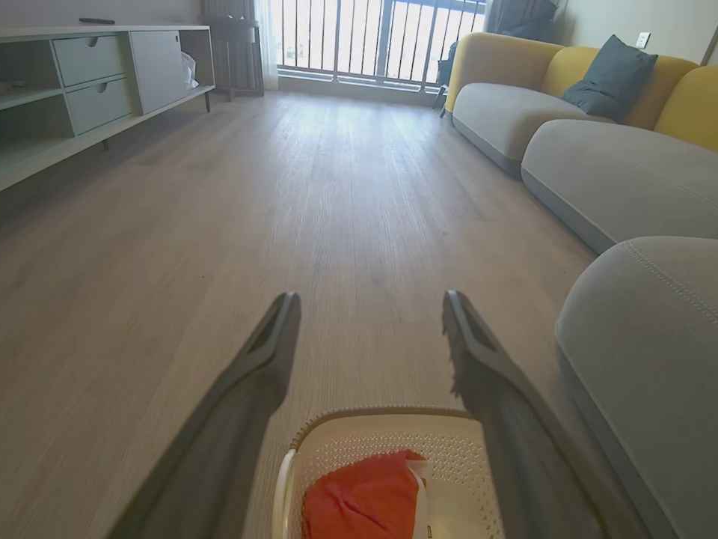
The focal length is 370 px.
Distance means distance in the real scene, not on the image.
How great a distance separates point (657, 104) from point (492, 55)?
4.141 feet

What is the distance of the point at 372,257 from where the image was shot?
109.1cm

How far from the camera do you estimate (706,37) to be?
1.588 meters

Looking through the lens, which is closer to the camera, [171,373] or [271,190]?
[171,373]

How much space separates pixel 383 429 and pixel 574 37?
10.797ft

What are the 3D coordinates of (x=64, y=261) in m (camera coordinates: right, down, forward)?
(-0.766, -0.021, 0.984)

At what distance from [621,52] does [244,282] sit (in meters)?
1.985

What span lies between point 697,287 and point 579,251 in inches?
33.76

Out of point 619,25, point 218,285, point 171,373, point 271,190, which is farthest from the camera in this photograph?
point 619,25

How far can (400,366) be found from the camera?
752 millimetres

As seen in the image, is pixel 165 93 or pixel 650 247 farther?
pixel 165 93

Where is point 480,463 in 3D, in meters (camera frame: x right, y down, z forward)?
(0.167, 0.269, 0.503)

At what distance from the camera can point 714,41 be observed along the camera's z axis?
155.7cm

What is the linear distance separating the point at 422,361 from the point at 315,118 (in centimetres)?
220.2

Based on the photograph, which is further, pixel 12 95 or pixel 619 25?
pixel 619 25

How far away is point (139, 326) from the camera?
2.653ft

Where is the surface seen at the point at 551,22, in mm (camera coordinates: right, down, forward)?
(1594, -2058, 2847)

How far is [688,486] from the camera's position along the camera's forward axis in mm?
395

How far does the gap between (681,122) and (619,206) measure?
0.769 m

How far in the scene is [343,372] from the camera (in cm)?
73.0

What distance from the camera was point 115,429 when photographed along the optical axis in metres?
0.611

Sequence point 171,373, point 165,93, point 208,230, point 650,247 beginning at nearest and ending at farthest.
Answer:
point 650,247
point 171,373
point 208,230
point 165,93

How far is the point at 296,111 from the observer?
2644 millimetres
